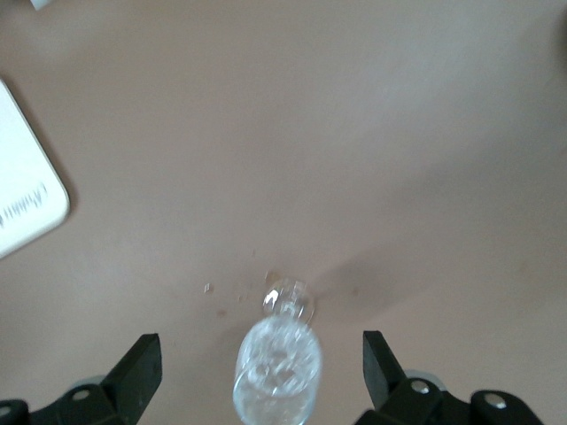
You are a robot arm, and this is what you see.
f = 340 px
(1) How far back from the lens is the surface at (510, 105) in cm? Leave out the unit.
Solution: 40.8
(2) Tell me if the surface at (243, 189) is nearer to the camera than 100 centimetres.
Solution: Yes.
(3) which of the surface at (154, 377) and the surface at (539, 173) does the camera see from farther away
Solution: surface at (539, 173)
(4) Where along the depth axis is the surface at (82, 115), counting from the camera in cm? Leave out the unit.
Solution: 44.8
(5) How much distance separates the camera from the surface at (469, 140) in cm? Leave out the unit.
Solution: 41.5
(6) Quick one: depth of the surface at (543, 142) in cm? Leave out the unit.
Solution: 40.9
